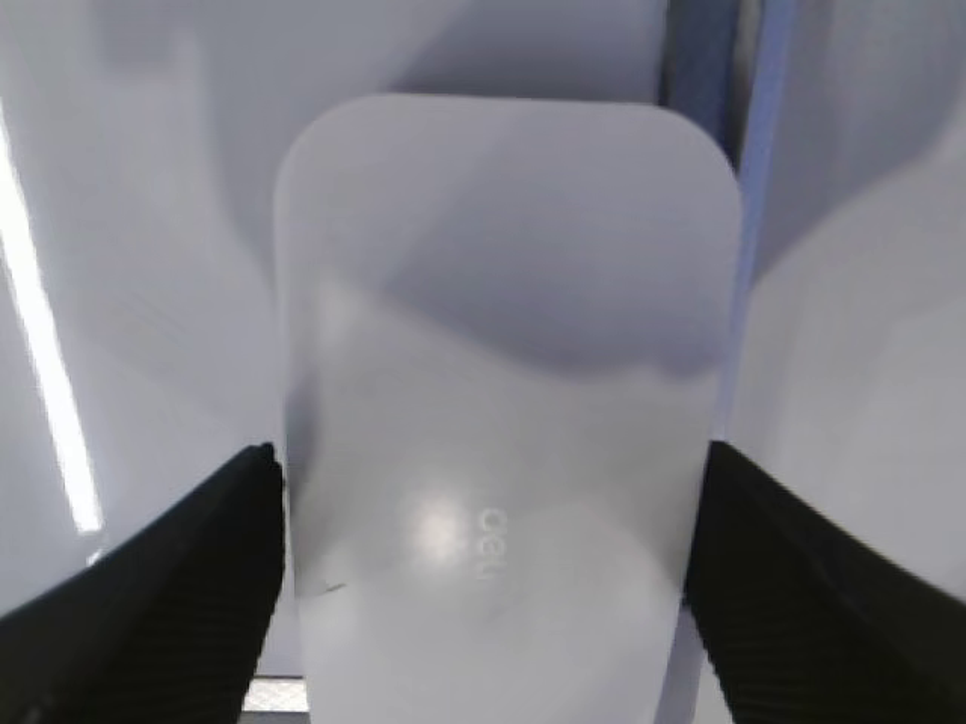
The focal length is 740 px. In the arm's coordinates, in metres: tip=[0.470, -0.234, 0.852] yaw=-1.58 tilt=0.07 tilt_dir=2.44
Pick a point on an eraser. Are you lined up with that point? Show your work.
Eraser: at (500, 392)
Going straight down, the gripper lands at: (479, 489)
Error right in the picture: about 0.003 m
Error up in the picture: about 0.023 m
Picture right, in the arm's axes = (cos(yaw), sin(yaw)) = (cos(-1.58), sin(-1.58)) = (-0.009, -1.000)
Picture up, in the arm's axes = (-sin(yaw), cos(yaw)) = (1.000, -0.009)
Move = error right * picture right + error up * picture up = 0.003 * (-0.009, -1.000) + 0.023 * (1.000, -0.009) = (0.023, -0.003) m
New position = tip + move = (0.470, -0.234) + (0.023, -0.003) = (0.493, -0.237) m
Distance to move = sqrt(0.023^2 + (-0.003)^2) = 0.023 m
Lined up (within 0.02 m)? 0.023 >= 0.02, so no
